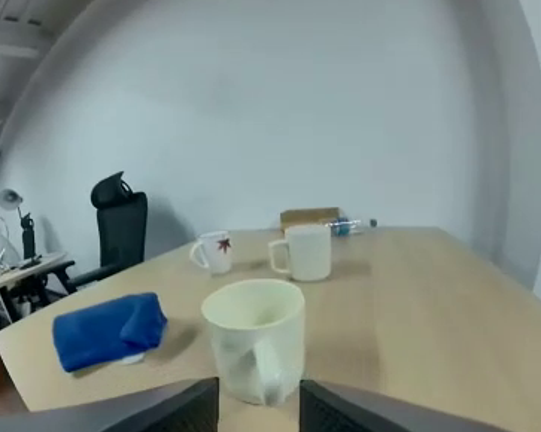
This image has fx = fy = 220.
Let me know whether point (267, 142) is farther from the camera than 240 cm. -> No.
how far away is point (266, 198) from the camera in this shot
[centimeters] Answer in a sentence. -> Point (266, 198) is at a depth of 102.1 cm.
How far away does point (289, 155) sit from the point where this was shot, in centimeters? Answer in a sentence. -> Point (289, 155) lies at roughly 95.8 cm from the camera.
